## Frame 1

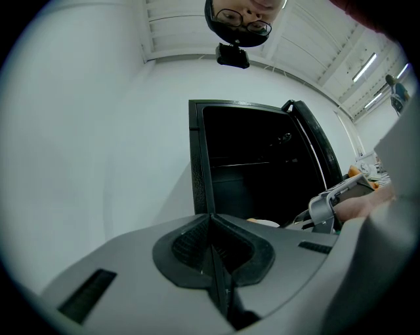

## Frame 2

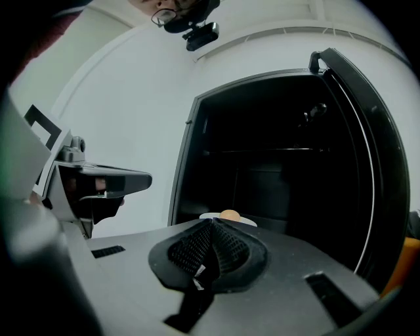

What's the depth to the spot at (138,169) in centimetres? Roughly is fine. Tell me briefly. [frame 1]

Approximately 54cm.

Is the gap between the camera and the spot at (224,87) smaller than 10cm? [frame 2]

no

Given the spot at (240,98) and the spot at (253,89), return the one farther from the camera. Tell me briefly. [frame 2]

Probably the spot at (240,98).

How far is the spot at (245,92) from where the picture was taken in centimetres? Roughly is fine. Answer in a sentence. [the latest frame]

It's 25cm away.

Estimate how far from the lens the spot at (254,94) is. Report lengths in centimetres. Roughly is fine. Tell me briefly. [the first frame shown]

About 83cm from the camera.

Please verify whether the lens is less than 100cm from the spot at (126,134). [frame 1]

yes

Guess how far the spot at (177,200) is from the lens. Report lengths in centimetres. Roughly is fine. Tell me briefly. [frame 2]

Roughly 25cm from the viewpoint.

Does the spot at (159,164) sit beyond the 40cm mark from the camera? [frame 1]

yes

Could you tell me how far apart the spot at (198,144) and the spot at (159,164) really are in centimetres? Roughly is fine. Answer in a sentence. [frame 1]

I'd say 48cm.

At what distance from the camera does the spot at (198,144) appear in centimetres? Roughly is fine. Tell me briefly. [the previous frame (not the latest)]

Around 18cm.

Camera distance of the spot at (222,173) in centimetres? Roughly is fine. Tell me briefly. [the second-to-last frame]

53cm, roughly.

